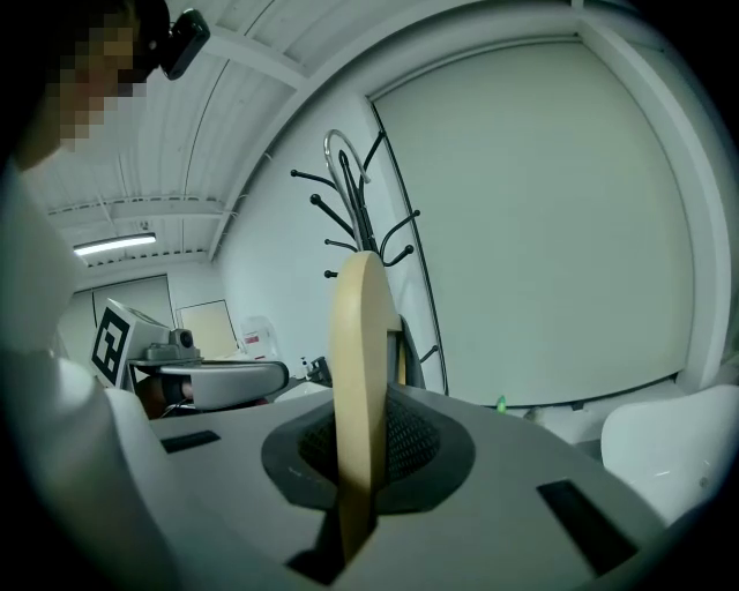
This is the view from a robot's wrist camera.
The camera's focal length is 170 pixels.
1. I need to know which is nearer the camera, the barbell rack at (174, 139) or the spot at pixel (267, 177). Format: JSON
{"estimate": null}
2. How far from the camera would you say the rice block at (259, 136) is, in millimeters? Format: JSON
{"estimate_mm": null}
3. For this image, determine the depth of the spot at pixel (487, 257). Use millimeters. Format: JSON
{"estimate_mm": 676}
